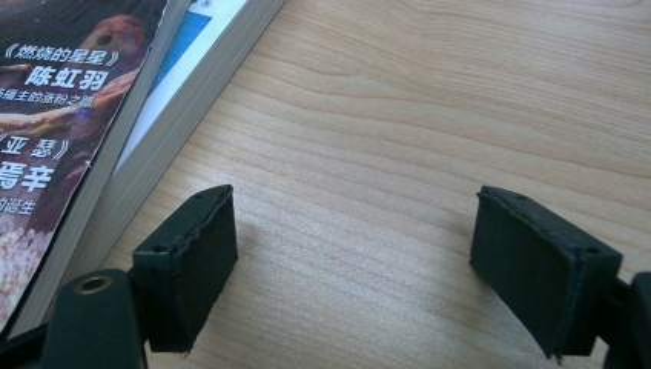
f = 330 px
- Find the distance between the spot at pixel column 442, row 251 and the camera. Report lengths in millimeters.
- 103 millimeters
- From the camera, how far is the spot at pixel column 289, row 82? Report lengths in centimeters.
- 13.2 centimeters
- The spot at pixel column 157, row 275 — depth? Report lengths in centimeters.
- 6.1 centimeters
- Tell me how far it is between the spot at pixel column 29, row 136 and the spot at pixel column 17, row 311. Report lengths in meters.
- 0.048 meters
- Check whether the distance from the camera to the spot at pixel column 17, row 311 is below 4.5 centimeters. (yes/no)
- no
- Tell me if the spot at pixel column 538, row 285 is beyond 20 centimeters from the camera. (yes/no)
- no
